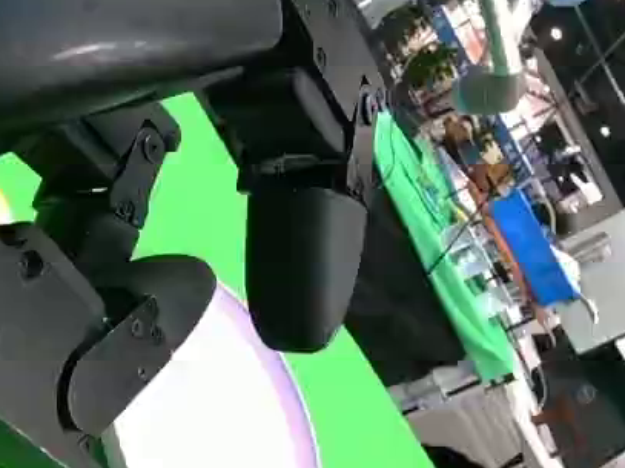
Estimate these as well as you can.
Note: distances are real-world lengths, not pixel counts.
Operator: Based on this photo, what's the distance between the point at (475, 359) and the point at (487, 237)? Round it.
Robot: It comes to 24cm.
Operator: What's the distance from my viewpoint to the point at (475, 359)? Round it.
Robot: About 106cm.
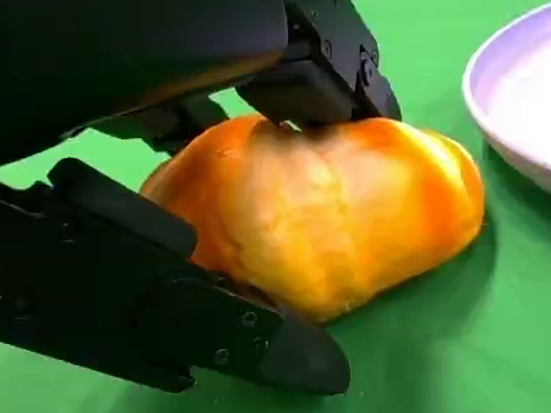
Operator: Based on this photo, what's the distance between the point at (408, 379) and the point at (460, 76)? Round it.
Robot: It comes to 18cm.
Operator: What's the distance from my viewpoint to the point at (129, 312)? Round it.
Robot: About 9cm.
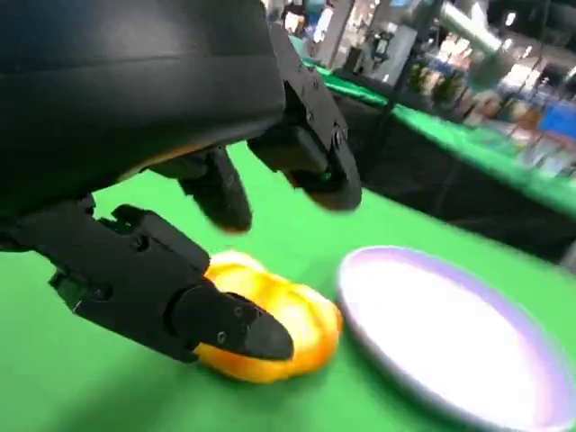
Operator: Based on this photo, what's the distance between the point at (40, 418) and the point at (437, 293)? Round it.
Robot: It comes to 33cm.
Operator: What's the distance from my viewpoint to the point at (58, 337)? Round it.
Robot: About 19cm.
